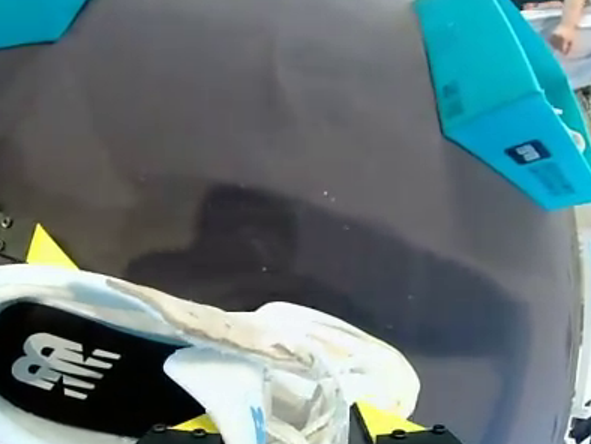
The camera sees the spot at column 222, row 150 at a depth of 22 cm.
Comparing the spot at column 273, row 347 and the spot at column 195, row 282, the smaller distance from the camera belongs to the spot at column 273, row 347.
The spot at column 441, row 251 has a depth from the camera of 30 cm.
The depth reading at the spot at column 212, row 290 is 20 cm.
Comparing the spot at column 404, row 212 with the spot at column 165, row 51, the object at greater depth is the spot at column 404, row 212.
